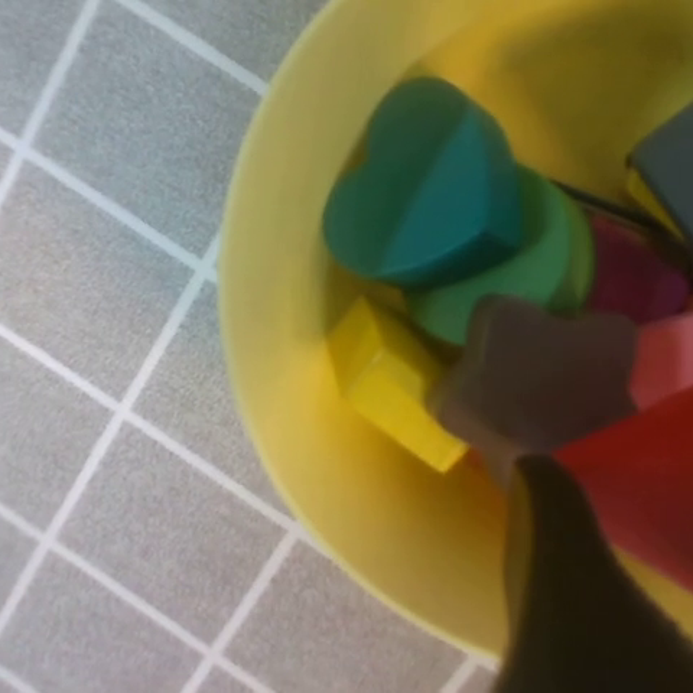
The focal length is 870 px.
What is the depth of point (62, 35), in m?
0.185
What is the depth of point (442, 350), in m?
0.156
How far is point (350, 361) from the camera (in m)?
0.149
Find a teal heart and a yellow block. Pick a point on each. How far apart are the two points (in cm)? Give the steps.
Teal heart: at (420, 188), depth ≈ 14.2 cm
Yellow block: at (391, 381), depth ≈ 14.5 cm
Offset across the image ≈ 3.2 cm
Depth offset = 14.5 - 14.2 = 0.3 cm
Total distance = √(offset across the image² + depth offset²) = √(3.2² + 0.3²) = 3.2 cm
